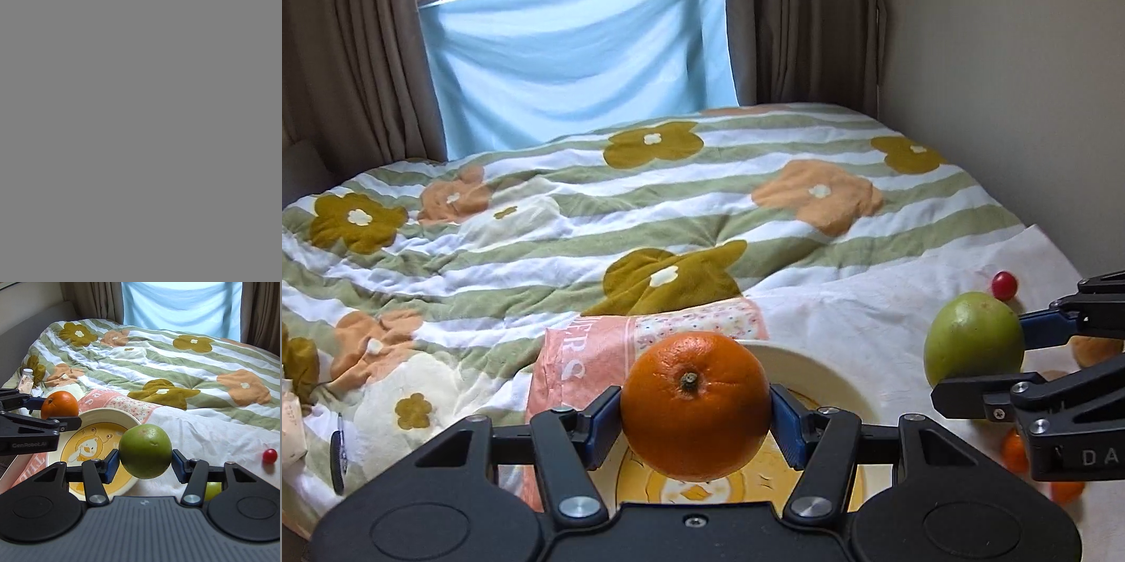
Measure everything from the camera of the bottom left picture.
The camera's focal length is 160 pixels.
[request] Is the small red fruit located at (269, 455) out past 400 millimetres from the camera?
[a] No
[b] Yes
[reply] a
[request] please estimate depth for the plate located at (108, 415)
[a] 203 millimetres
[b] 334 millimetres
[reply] b
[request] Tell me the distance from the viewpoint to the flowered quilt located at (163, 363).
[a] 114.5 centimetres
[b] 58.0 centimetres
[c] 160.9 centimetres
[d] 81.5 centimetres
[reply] d
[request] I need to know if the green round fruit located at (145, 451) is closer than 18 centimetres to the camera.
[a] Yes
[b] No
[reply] a
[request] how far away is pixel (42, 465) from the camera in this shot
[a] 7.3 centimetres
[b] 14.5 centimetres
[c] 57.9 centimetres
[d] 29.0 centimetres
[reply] d
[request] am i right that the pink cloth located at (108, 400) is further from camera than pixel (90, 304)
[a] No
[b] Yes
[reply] a
